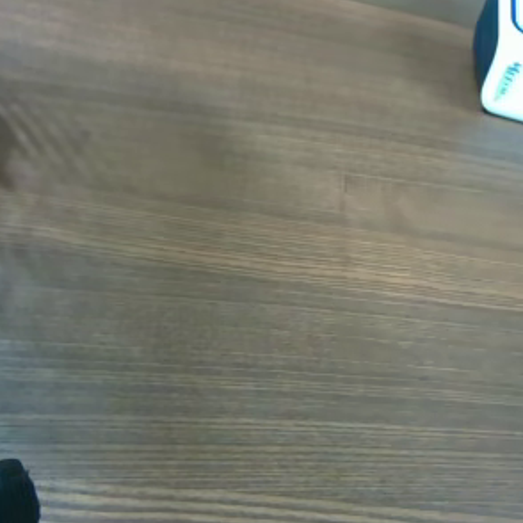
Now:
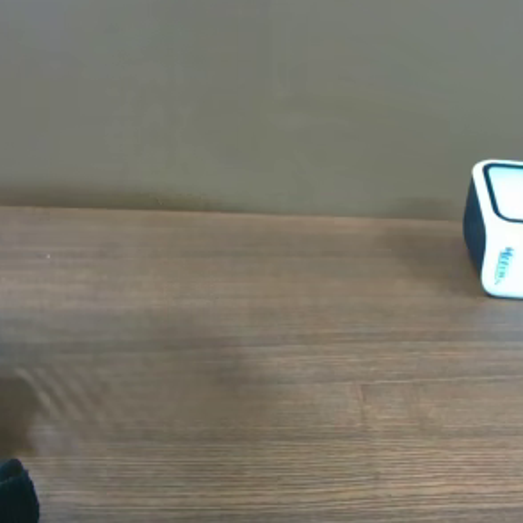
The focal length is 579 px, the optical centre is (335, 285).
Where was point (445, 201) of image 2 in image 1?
[460, 3]
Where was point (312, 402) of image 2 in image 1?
[294, 184]
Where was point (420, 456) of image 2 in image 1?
[391, 249]
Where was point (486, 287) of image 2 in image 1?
[484, 101]
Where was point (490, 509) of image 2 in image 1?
[446, 304]
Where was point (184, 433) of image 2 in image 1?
[165, 192]
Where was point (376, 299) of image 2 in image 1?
[370, 94]
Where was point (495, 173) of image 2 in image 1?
out of view
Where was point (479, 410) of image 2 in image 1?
[453, 217]
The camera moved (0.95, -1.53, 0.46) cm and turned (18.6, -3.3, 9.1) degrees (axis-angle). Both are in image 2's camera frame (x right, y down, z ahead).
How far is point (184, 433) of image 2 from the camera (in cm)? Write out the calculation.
In image 1: (165, 192)
Lens distortion: small
Corrected for the turn = (165, 192) rotated by (-18.6, 3.3, -9.1) degrees = (202, 406)
Shift in y = 406 - 433 = -27 px
Pixels from centre = 406 - 285 = 121 px
Depth = (focal length * move down - pixels from centre * move ahead) / shift = (579 * (-1.53) - 121 * 0.46) / (-27) = (-885.87 - 55.66) / (-27) = -941.53 / (-27) = 34.9 cm
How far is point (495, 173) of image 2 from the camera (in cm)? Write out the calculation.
In image 1: out of view, so can't triangulate
Depth by eye ~ 53.7 cm
